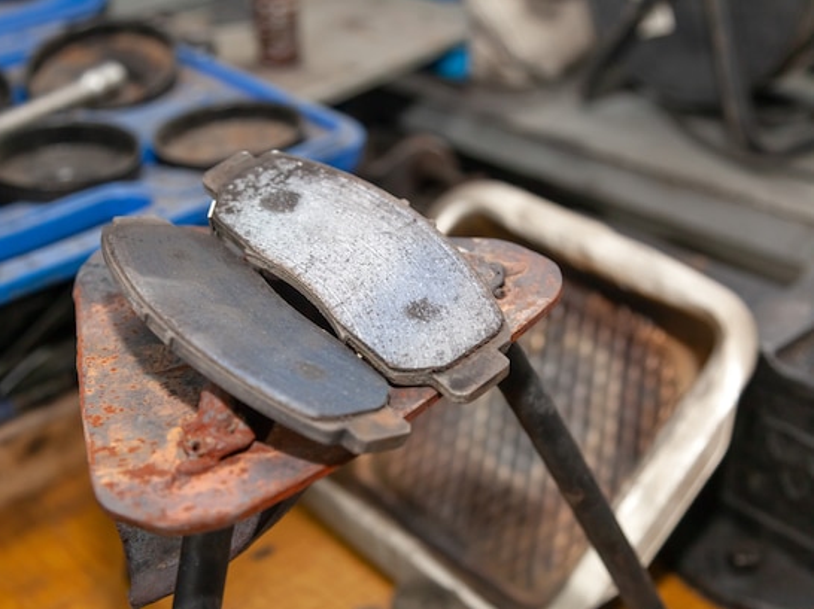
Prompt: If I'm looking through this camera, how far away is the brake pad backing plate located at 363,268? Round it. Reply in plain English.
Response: It's 20 inches away.

